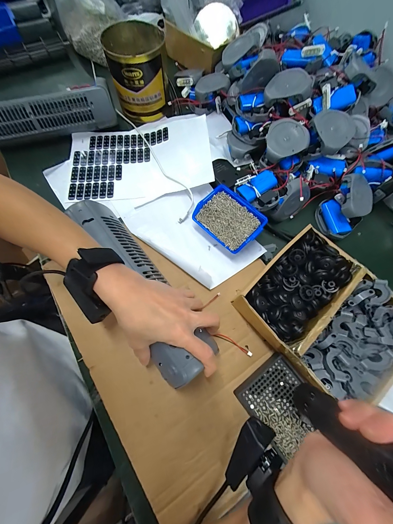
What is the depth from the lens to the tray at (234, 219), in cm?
37.9
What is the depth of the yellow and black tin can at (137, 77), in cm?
45.4
